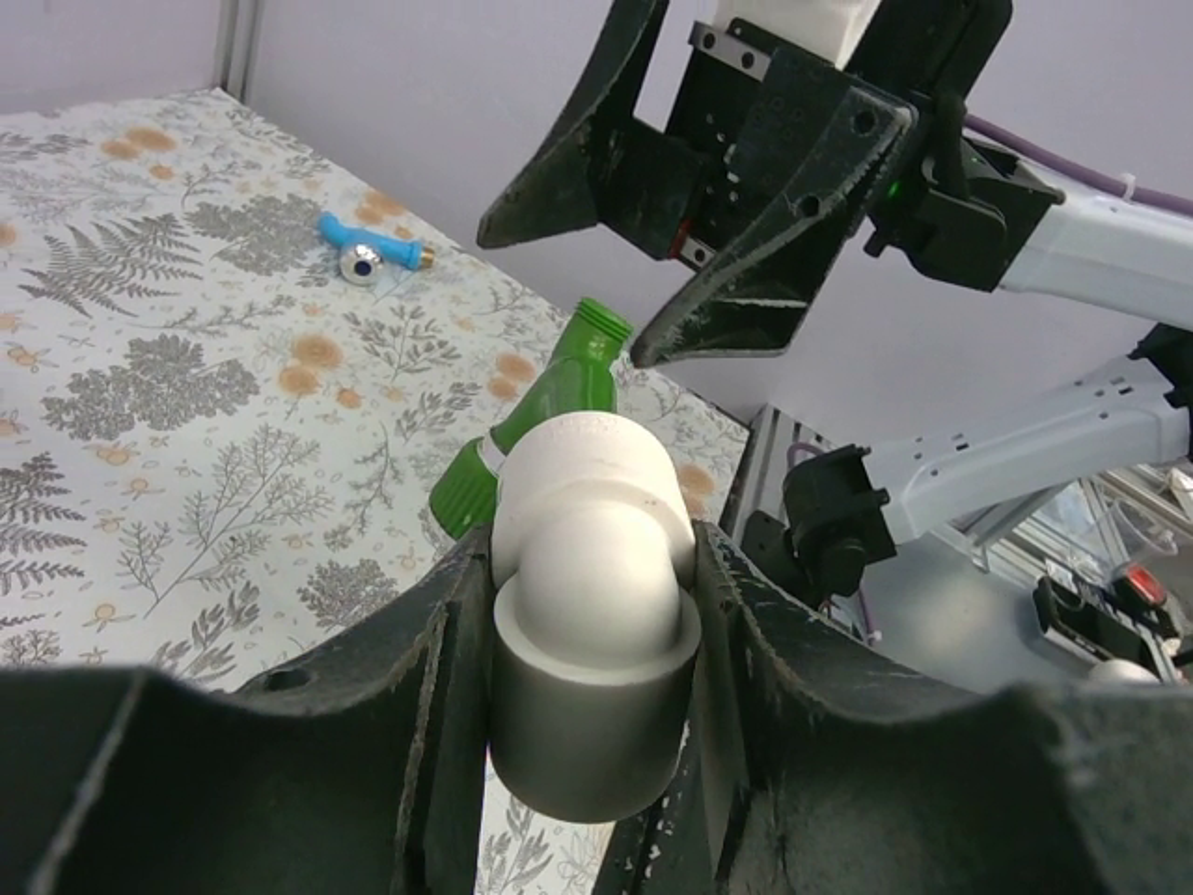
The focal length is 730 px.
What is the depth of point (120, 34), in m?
0.682
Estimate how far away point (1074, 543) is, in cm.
98.6
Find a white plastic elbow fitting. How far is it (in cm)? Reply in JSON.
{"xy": [593, 545], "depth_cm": 11.4}
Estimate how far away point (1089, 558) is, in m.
0.974
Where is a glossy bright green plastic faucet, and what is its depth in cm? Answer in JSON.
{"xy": [599, 325], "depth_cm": 21.8}
